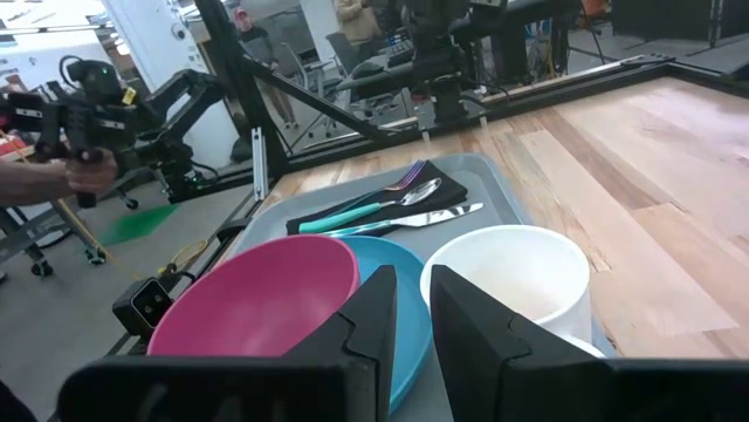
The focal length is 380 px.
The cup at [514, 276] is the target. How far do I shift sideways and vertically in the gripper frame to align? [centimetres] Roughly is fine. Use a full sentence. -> Aligning the claw with the cup at [514, 276] in the gripper's own frame takes 8 cm to the right and 7 cm down.
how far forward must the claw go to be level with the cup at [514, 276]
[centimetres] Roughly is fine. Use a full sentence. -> Measured along the approach axis, the fingertips are short of the cup at [514, 276] by 12 cm.
